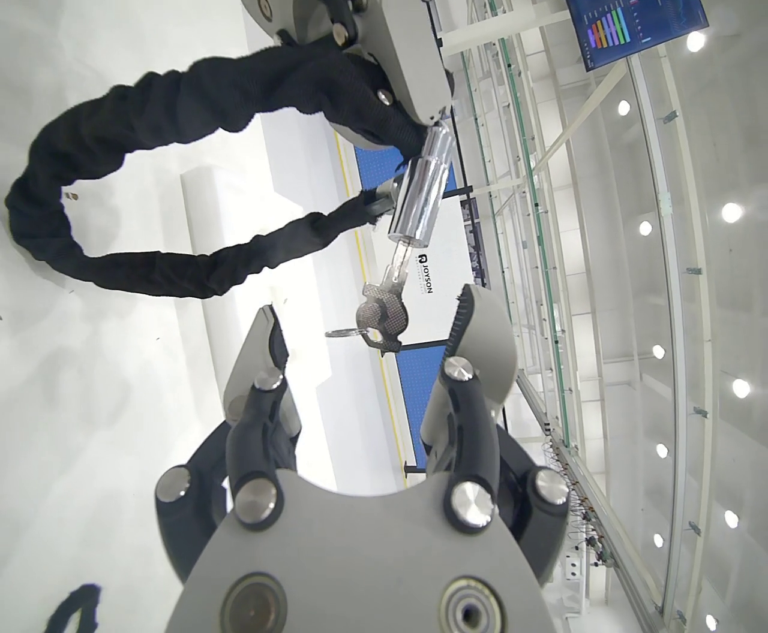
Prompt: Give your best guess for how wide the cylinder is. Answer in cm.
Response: 1.9

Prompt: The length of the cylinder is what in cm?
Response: 5.7

